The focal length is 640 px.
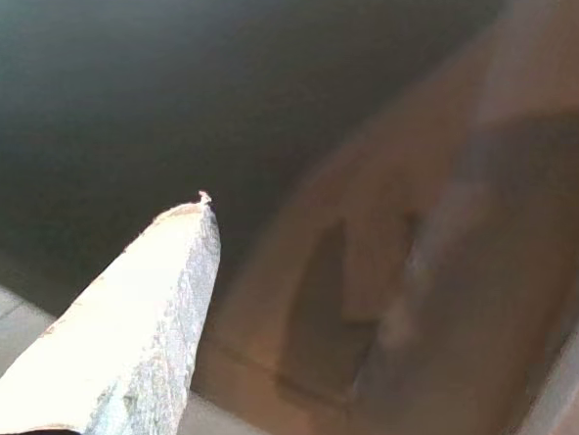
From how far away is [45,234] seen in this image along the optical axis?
287 millimetres

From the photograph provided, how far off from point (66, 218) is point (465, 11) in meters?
0.325

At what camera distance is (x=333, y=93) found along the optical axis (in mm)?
368

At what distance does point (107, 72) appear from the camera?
14.45 inches

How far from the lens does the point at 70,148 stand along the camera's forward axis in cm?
32.1

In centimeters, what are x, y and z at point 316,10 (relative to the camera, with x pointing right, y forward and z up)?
(2.0, 44.2, 14.1)

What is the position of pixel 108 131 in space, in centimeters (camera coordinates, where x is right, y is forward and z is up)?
(-8.6, 33.1, 4.1)

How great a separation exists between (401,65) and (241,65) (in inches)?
3.91

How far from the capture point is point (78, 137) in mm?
327

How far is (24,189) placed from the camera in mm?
302

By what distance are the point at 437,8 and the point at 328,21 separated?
9.3cm

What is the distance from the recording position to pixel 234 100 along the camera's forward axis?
0.356 metres

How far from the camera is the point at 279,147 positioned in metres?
0.329

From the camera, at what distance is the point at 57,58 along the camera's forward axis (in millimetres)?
375

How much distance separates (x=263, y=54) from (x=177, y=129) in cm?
8.9

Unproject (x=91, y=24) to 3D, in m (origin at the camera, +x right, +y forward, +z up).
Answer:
(-0.113, 0.403, 0.113)
